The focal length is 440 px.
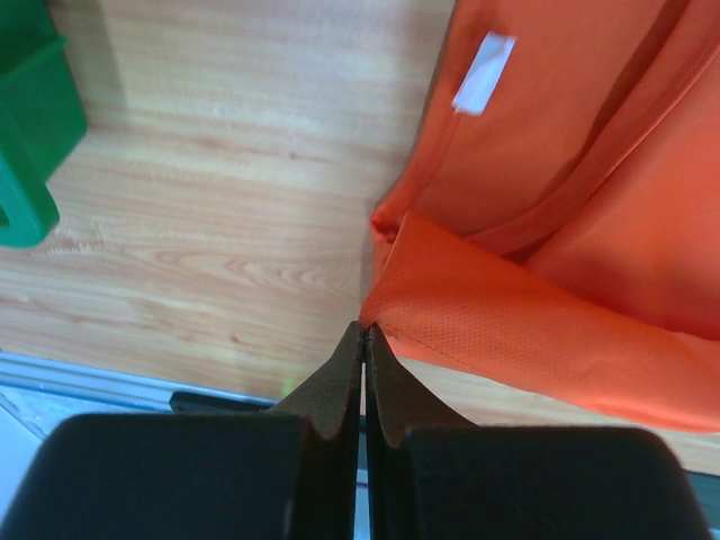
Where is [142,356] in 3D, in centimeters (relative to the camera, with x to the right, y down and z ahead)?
(-18.2, 6.7, 35.3)

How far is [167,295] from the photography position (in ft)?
0.937

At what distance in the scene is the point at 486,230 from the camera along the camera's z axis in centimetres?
20.6

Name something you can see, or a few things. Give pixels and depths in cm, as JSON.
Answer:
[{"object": "white label", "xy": [484, 72], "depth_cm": 14.6}]

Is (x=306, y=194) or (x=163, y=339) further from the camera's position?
(x=163, y=339)

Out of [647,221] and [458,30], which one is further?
[647,221]

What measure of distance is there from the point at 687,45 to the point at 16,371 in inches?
21.00

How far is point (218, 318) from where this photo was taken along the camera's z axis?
299 millimetres

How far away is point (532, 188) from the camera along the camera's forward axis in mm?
186

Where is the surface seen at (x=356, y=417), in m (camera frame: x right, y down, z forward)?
(-0.002, 0.024, 0.074)

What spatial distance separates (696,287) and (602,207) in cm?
7.5

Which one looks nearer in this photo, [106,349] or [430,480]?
[430,480]

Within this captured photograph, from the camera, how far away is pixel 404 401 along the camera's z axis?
0.084 m

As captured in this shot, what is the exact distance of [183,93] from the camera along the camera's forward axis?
0.178m

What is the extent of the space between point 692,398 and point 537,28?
175 millimetres

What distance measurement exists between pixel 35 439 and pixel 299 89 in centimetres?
58.7

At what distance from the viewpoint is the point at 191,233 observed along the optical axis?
239 mm

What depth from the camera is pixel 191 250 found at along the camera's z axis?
0.250m
